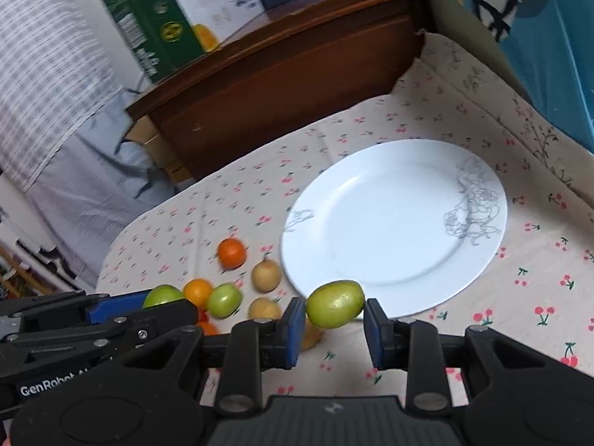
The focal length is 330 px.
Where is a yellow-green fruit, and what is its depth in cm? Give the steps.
Position in the image: (335, 303)
Edges: (328, 283), (342, 326)
Apparent span = √((342 - 328)² + (326 - 283)²) = 45 px
Actual span ≈ 2.1 cm
Depth = focal length · actual span / apparent span = 330 · 2.1 / 45 = 15.4 cm
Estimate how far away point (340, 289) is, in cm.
15.0
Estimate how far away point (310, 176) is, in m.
0.40
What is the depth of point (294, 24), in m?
0.37
